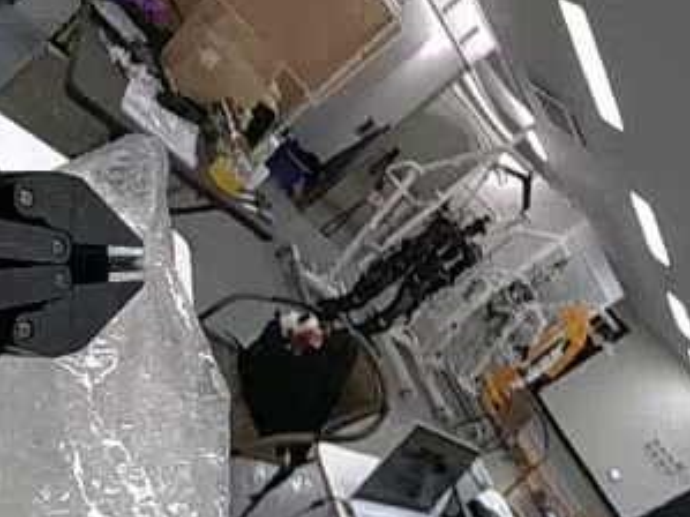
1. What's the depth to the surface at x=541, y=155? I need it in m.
6.87
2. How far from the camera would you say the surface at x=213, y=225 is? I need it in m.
3.37
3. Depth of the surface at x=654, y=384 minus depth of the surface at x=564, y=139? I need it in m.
2.75
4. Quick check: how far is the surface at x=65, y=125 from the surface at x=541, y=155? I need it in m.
6.29
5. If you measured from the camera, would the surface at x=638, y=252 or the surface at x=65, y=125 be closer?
surface at x=65, y=125
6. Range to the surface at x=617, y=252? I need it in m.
7.10
